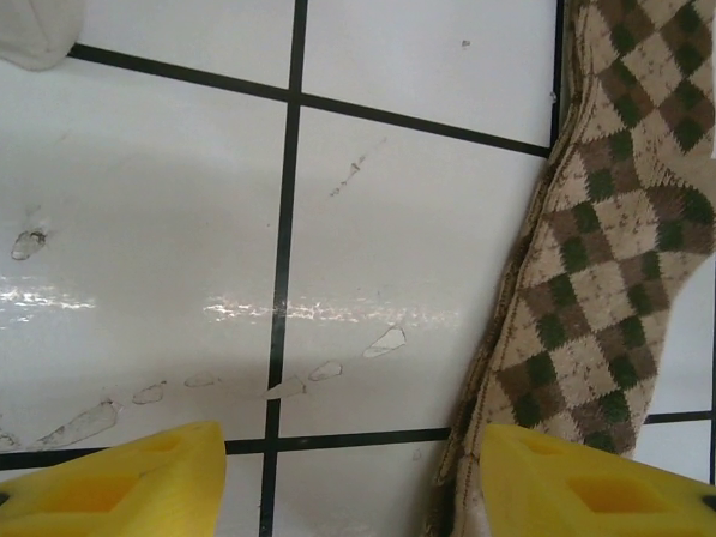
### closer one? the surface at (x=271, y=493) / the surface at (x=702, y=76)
the surface at (x=271, y=493)

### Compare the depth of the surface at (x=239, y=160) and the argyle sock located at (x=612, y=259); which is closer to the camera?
the surface at (x=239, y=160)

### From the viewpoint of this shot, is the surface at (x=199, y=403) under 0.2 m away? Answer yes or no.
yes

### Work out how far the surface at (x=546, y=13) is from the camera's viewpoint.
0.177 m

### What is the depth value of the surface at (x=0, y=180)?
0.108 m

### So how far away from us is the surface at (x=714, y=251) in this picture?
0.196 m

